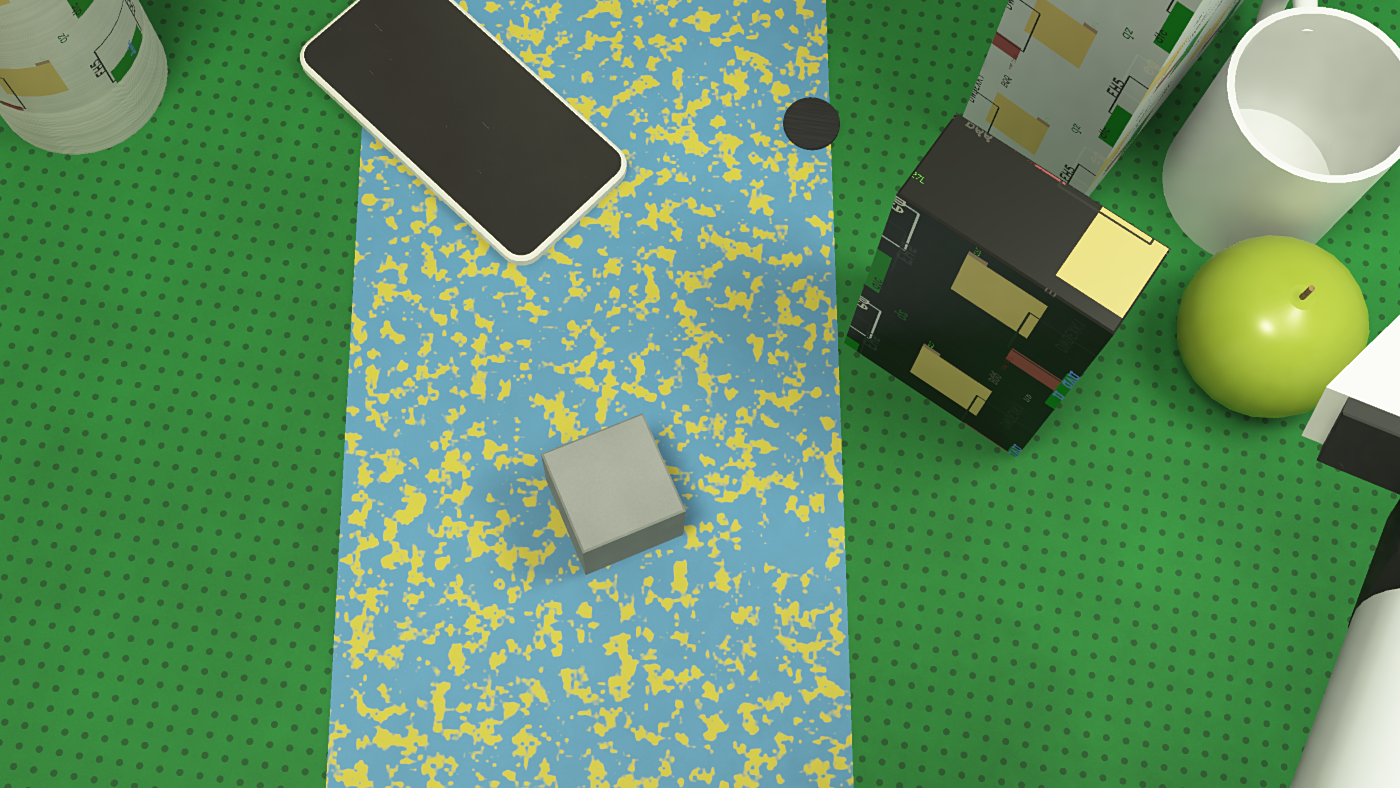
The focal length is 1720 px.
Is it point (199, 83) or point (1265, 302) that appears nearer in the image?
point (1265, 302)

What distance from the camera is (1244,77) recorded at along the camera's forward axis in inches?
29.40

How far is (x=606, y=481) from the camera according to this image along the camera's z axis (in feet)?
2.213

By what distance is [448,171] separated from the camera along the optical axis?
0.750 metres

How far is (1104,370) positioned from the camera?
743 millimetres

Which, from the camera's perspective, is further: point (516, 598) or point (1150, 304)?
point (1150, 304)

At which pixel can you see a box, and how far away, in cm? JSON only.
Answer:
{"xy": [996, 285], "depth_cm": 60.4}

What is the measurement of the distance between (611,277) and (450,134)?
9.5 centimetres

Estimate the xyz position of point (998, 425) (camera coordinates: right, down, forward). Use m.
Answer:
(0.123, 0.013, 0.711)

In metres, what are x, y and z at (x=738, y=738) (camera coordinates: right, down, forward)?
(0.015, 0.138, 0.689)

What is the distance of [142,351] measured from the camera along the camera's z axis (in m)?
0.730

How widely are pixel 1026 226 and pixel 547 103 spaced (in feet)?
0.846

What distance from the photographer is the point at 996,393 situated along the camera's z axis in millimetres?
684

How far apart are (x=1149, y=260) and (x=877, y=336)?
14.9 cm

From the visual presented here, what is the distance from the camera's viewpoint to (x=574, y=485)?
67.4cm

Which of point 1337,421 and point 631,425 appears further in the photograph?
point 631,425

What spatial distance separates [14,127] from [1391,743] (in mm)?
612

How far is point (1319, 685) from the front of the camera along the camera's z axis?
0.705 metres

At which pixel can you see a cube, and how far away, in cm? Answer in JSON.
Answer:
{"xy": [614, 493], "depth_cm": 67.3}
